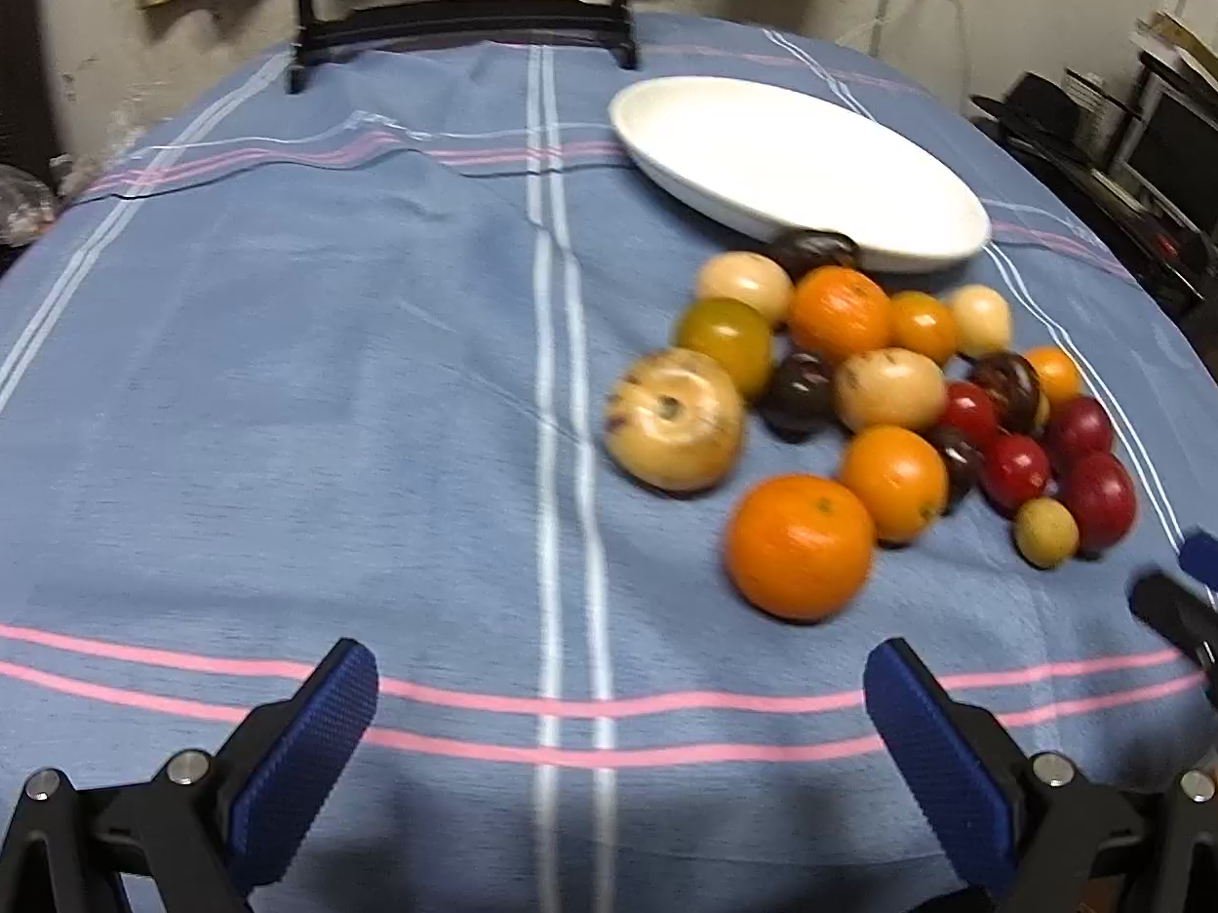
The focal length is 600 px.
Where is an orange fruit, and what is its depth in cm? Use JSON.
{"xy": [800, 535], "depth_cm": 15.6}
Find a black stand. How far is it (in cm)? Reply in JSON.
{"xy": [485, 17], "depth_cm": 48.8}
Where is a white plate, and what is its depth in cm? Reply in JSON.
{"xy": [762, 157], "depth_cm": 36.9}
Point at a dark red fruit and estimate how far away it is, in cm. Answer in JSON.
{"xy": [1097, 488], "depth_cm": 18.0}
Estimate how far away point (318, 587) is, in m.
0.159
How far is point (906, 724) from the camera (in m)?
0.089
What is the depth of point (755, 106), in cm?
40.3
